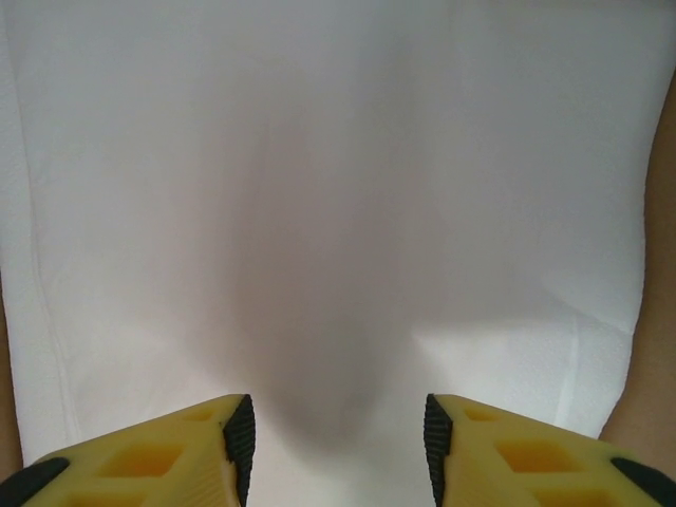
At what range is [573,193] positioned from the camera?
0.397 ft

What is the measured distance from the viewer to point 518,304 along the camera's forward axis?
127 millimetres

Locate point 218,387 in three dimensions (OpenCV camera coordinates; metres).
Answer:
(-0.040, 0.043, 0.138)

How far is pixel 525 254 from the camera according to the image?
124 mm

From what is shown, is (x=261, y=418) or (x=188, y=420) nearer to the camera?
(x=188, y=420)

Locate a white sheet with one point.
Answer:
[338, 190]

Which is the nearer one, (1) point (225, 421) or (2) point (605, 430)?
(1) point (225, 421)

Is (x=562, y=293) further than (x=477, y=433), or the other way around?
(x=562, y=293)

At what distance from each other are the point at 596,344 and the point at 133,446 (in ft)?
0.427

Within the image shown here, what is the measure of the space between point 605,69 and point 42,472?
0.509ft

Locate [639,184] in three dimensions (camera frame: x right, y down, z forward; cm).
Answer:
(9.0, -2.2, 12.2)

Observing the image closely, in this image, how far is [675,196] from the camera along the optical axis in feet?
0.379

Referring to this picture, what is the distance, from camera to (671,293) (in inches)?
4.60

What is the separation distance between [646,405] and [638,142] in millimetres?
78

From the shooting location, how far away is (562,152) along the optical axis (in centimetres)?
11.9

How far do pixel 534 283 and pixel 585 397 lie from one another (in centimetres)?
4.3

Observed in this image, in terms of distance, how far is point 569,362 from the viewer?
13.1 centimetres

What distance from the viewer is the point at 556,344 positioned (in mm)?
130
